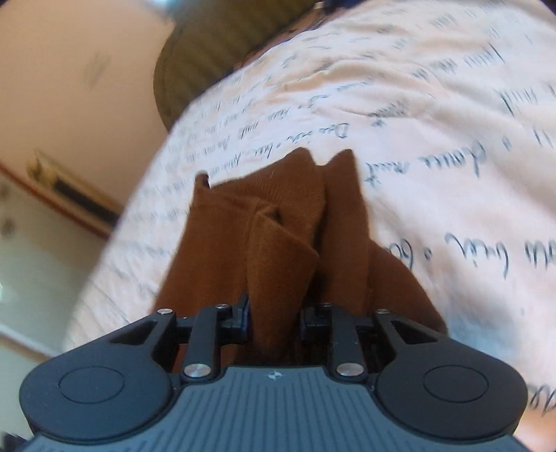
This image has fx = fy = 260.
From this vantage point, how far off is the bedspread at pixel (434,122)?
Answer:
154 mm from the camera.
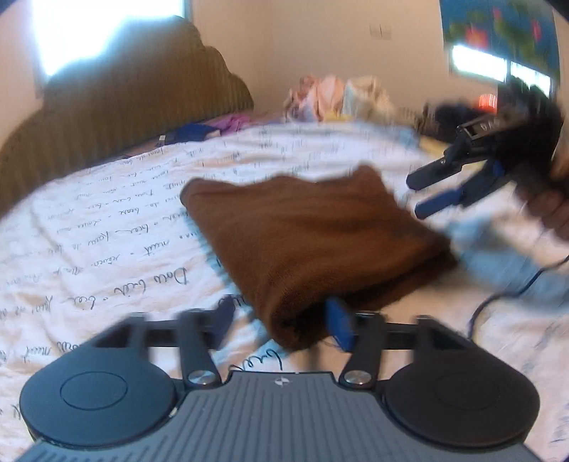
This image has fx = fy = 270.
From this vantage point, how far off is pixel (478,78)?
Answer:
1262 mm from the camera.
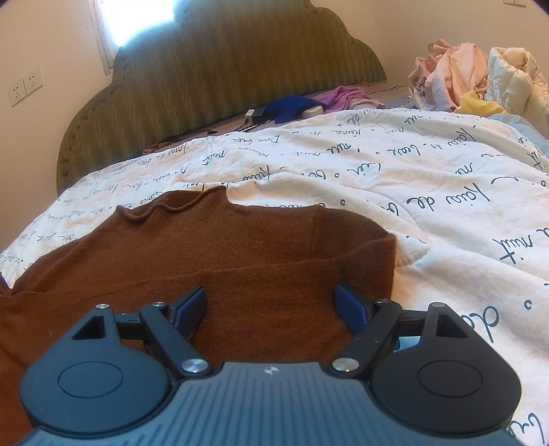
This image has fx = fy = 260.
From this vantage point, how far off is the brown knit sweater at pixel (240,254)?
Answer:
189 mm from the camera.
